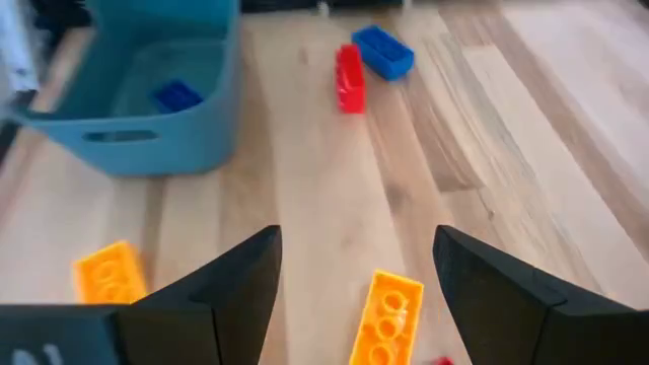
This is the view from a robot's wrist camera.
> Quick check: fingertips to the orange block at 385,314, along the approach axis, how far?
roughly 5.8 centimeters
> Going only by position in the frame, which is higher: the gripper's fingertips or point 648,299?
the gripper's fingertips
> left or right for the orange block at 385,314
right
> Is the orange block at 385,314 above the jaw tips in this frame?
no
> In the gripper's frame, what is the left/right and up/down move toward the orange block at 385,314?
2.4 centimeters to the right, 8.5 centimeters down
